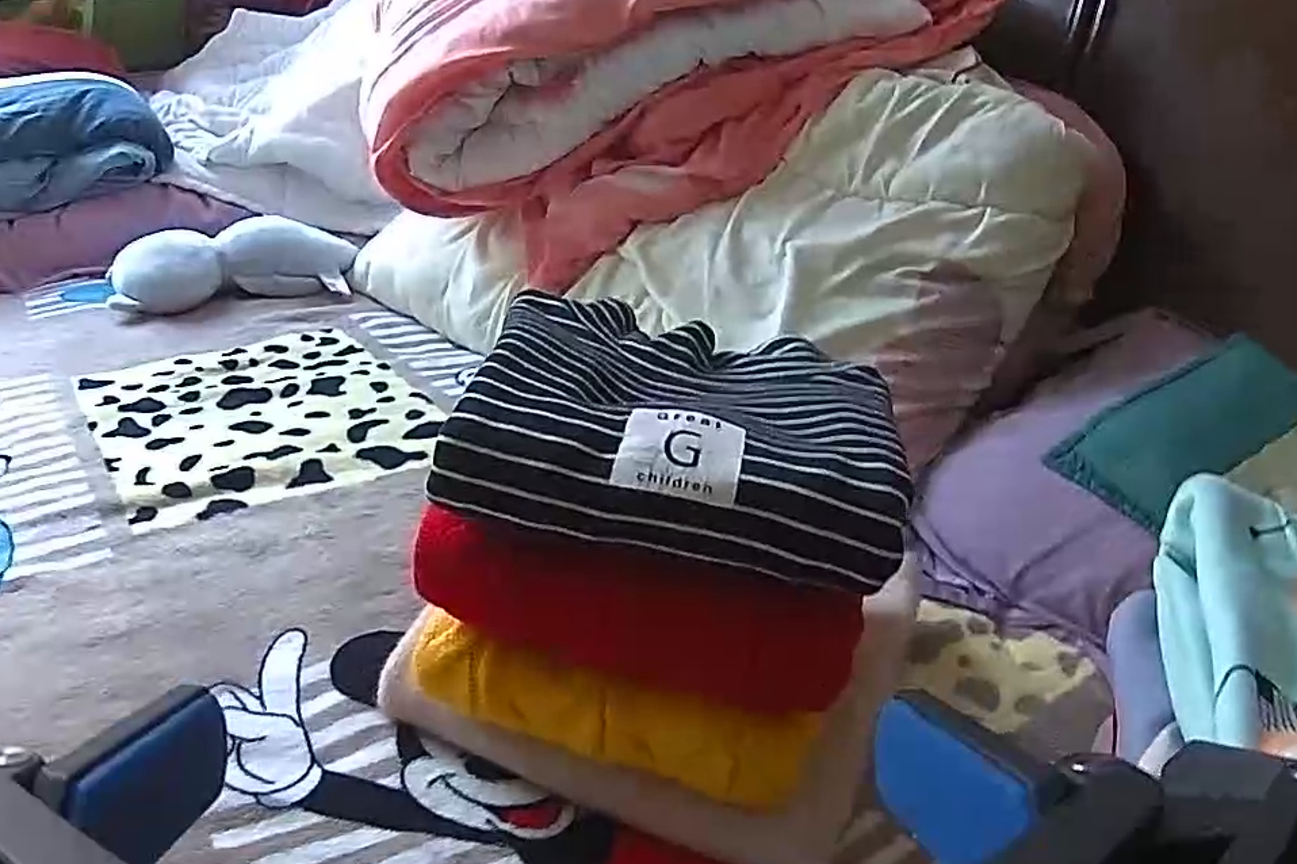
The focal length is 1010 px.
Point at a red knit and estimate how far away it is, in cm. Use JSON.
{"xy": [631, 623], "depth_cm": 40.0}
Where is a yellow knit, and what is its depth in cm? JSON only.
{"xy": [618, 718], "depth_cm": 42.1}
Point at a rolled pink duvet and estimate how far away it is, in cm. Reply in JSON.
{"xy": [658, 14], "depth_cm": 77.7}
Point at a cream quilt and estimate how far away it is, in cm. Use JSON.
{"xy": [821, 217], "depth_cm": 75.0}
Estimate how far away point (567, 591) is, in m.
0.40
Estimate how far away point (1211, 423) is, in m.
0.62
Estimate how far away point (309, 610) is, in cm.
57.5
